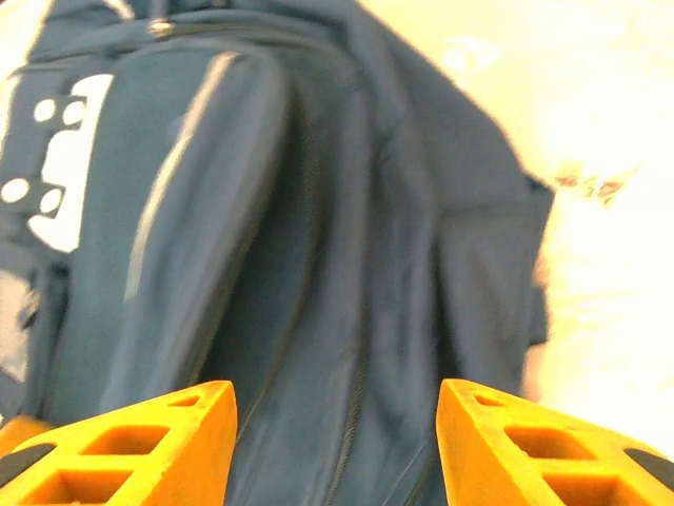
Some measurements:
<question>What's the camera's distance to the surface at [382, 42]? Round it.</question>
<answer>22 cm.</answer>
<question>Tell me how far into the scene the surface at [462, 329] sits, measured from the camera. Round it.</question>
<answer>19 cm.</answer>
<question>How far off is the surface at [463, 270] from whoever took this picture? Round it.</question>
<answer>20 cm.</answer>
<question>how far away is the surface at [481, 124] from the camera in this shot
Round it.</question>
<answer>21 cm.</answer>
<question>How far does the surface at [571, 84] lie from the point of view of this shot? Round it.</question>
<answer>20 cm.</answer>
<question>From this vantage point, how far off is the surface at [302, 179]? Round it.</question>
<answer>20 cm.</answer>
<question>Estimate how far from the lens the surface at [502, 66] is. Round it.</question>
<answer>21 cm.</answer>
